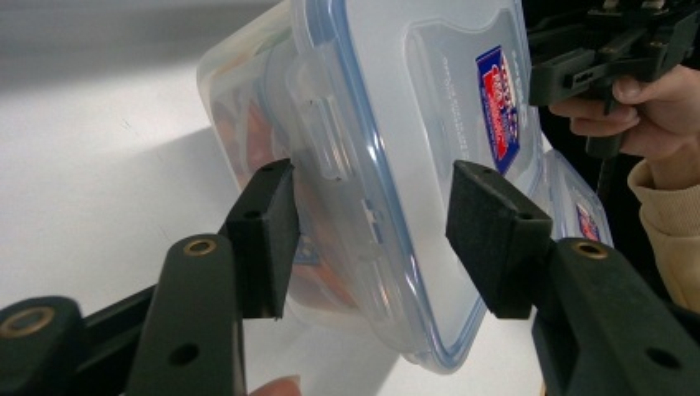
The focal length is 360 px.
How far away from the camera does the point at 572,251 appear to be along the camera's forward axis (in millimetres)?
71

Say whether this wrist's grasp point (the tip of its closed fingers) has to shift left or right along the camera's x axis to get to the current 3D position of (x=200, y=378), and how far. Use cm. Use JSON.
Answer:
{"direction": "left", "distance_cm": 2.4}

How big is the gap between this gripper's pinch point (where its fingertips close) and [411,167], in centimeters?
1.9

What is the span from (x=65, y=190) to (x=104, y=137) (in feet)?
0.08

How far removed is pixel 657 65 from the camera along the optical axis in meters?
0.20

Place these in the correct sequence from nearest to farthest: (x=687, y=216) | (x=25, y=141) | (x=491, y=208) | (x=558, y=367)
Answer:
(x=558, y=367) → (x=491, y=208) → (x=25, y=141) → (x=687, y=216)

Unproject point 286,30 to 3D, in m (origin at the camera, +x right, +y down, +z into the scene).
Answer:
(-0.017, -0.045, 0.096)

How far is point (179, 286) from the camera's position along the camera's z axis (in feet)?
0.21

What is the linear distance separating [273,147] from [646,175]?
34.3 cm

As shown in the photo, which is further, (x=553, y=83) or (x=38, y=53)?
(x=553, y=83)

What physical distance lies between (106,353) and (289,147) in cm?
6.9

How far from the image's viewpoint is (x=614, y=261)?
69 millimetres

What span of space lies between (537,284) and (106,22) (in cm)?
18.3

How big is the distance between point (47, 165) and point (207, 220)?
5.3cm

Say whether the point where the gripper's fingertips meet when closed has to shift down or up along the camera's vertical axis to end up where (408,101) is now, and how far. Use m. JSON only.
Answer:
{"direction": "up", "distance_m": 0.029}

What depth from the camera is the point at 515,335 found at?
0.25 meters

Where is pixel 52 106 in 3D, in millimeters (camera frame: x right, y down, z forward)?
(-103, -32, 123)

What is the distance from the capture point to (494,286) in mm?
84

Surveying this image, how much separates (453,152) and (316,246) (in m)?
0.07

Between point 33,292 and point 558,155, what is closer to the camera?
point 33,292

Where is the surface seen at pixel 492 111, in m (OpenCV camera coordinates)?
(0.075, -0.046, 0.189)

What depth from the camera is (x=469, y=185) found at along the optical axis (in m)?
0.10

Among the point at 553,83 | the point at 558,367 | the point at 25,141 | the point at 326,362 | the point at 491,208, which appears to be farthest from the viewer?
the point at 553,83

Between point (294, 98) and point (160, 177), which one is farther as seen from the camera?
point (160, 177)

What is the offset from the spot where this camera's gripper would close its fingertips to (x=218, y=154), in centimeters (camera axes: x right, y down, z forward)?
(-6.2, -1.5, 4.9)

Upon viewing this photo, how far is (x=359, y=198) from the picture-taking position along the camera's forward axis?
3.76 inches

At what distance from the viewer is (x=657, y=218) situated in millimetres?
306
